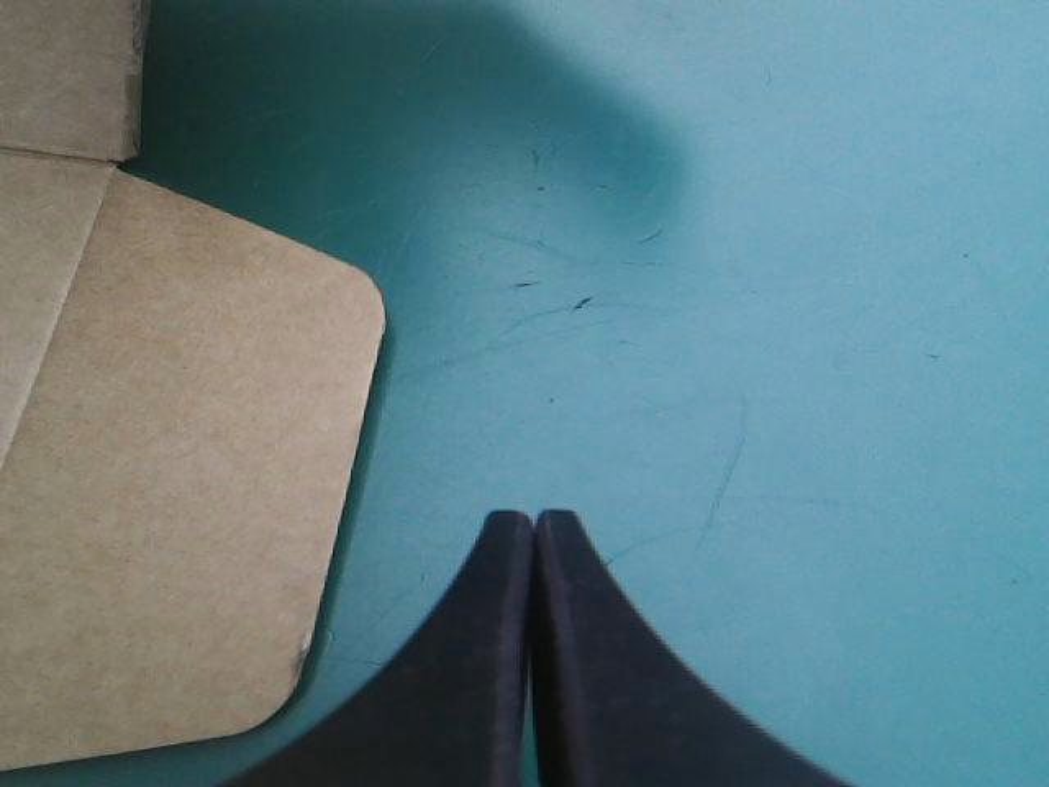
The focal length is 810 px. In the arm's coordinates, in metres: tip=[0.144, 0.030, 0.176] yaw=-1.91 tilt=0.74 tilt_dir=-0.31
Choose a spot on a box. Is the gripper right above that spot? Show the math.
Box: at (164, 492)
Going straight down, the gripper lands at: (531, 612)
Offset right in the image ≈ -0.096 m
Offset up in the image ≈ 0.028 m
Image right, in the arm's axes = (cos(yaw), sin(yaw)) = (cos(-1.91), sin(-1.91)) = (-0.333, -0.943)
Image up, in the arm's axes = (-sin(yaw), cos(yaw)) = (0.943, -0.333)
Move = offset right × image right + offset up × image up = -0.096 × (-0.333, -0.943) + 0.028 × (0.943, -0.333) = (0.058, 0.081) m
Goal = tip + move = (0.144, 0.030) + (0.058, 0.081) = (0.202, 0.111) m
Distance to move = √(0.058² + 0.081²) = 0.100 m
Lined up (within 0.02 m)? 0.100 ≥ 0.02, so no
